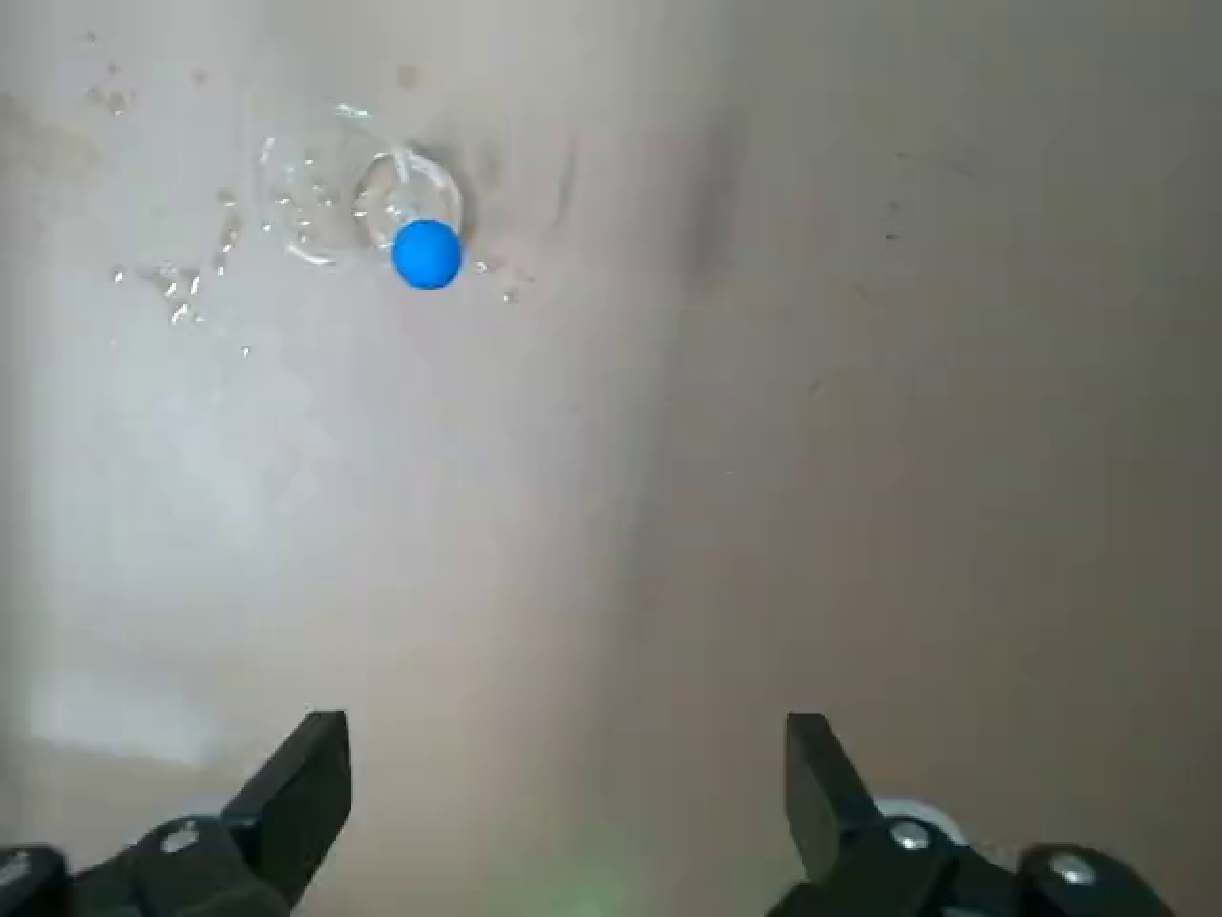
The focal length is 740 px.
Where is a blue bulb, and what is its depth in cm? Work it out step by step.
Pixel: (426, 253)
Edges: (392, 255), (461, 255)
Size in the image = 461 − 392 = 69 px
Real size ≈ 3.3 cm
Depth = focal length × real size / size in the image = 740 × 3.3 / 69 = 35.4 cm
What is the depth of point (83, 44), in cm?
55.1
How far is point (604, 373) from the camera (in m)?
0.560
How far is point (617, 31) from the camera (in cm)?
51.4
